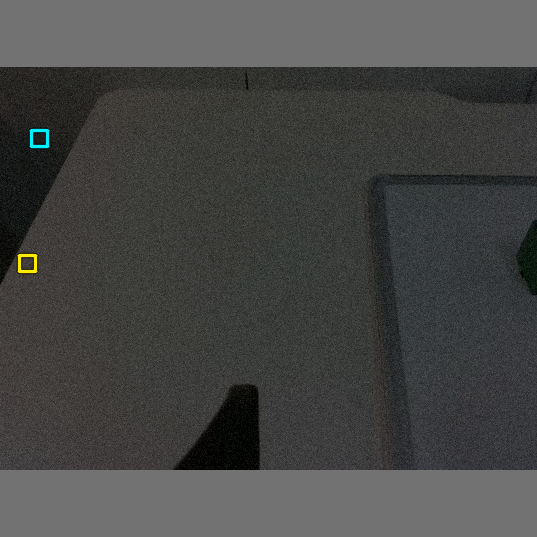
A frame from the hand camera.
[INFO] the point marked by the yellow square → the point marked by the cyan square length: 38 cm
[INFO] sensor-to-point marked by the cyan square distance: 81 cm
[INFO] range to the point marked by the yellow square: 52 cm
